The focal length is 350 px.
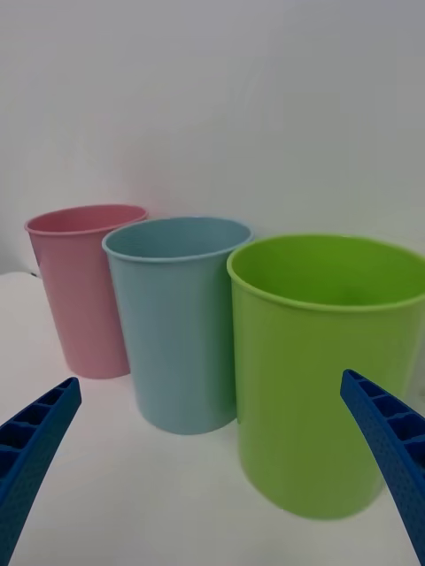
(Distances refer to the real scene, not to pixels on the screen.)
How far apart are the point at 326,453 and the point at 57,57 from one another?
644 millimetres

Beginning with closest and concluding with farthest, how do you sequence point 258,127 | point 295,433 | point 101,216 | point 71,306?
point 295,433
point 258,127
point 71,306
point 101,216

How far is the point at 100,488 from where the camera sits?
1.150ft

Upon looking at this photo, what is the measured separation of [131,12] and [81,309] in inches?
15.02

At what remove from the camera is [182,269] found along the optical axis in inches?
12.56

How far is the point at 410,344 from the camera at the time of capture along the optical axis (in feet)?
0.805

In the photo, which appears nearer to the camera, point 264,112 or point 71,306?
point 264,112

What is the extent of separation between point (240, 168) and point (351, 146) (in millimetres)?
129

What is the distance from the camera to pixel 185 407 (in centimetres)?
39.2

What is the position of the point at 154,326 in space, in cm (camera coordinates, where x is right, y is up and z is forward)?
(-5.5, -4.1, 35.1)

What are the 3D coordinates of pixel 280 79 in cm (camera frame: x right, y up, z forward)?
(7.3, 21.1, 35.1)

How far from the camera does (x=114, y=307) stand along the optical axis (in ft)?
1.524

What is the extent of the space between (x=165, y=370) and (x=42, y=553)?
187 millimetres

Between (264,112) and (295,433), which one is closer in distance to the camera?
(295,433)

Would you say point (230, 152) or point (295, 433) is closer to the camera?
point (295, 433)

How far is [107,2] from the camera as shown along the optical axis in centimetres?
44.4

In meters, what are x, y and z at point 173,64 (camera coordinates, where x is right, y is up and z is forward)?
(-0.042, 0.270, 0.418)

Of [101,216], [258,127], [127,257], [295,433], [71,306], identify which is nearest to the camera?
[295,433]

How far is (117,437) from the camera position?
411mm

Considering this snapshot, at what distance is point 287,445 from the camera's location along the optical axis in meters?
0.289

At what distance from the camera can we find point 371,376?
0.804ft

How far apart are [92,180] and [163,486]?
0.480 meters

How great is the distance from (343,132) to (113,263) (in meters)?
0.258
